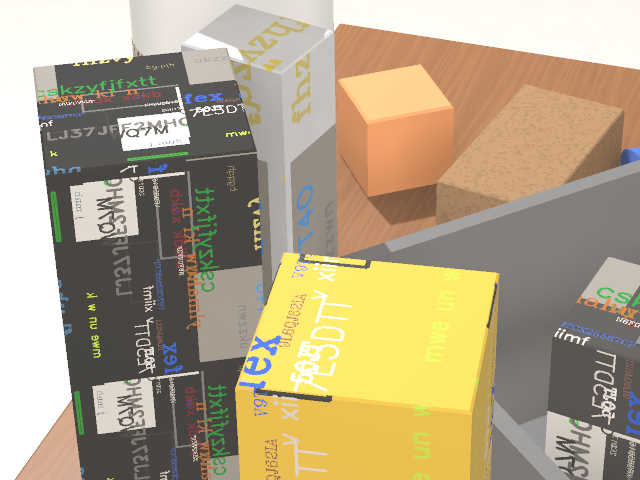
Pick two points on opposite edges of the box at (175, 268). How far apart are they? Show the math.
Actual span ≈ 7.4 cm
Edges: (58, 282), (261, 259)
Span in pixels = √((261 − 58)² + (282 − 259)²) = 204 px
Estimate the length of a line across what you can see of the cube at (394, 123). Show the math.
Actual span ≈ 6.4 cm
Edges: (385, 71), (407, 189)
Span in pixels = √((407 − 385)² + (189 − 71)²) = 120 px
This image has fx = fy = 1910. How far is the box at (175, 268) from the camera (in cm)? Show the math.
Distance = focal length × actual span ÷ span in pixels = 1910 × 7.4 ÷ 204 = 69.3 cm
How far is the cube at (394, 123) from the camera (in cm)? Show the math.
Distance = focal length × actual span ÷ span in pixels = 1910 × 6.4 ÷ 120 = 101.9 cm
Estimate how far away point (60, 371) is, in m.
1.90
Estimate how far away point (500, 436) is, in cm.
73.1
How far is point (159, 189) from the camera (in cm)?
66.7
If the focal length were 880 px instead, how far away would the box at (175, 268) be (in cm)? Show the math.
Distance = focal length × actual span ÷ span in pixels = 880 × 7.4 ÷ 204 = 31.9 cm
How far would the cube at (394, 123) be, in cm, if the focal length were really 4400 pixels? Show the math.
Distance = focal length × actual span ÷ span in pixels = 4400 × 6.4 ÷ 120 = 234.7 cm
